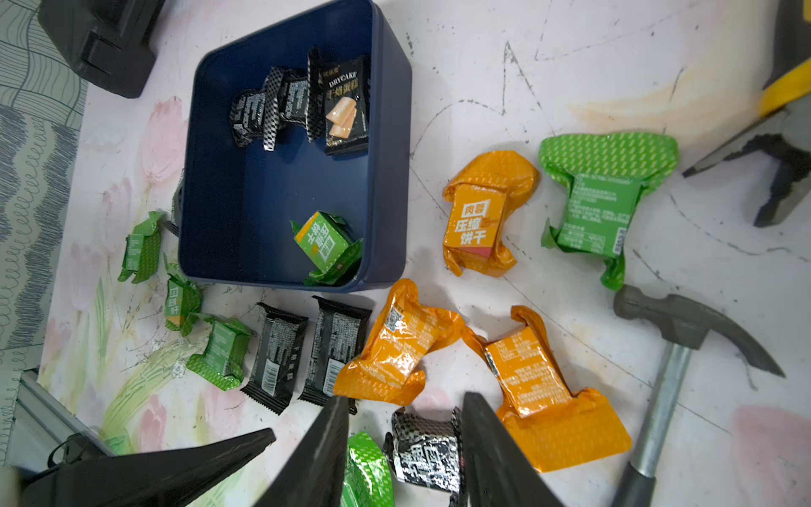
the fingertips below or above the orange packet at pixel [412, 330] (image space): Below.
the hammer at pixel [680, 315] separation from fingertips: 6 in.
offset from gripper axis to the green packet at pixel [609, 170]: 5 in to the right, 2 in up.
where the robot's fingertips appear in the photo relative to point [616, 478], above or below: Above.
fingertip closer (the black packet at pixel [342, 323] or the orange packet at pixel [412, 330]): The orange packet.
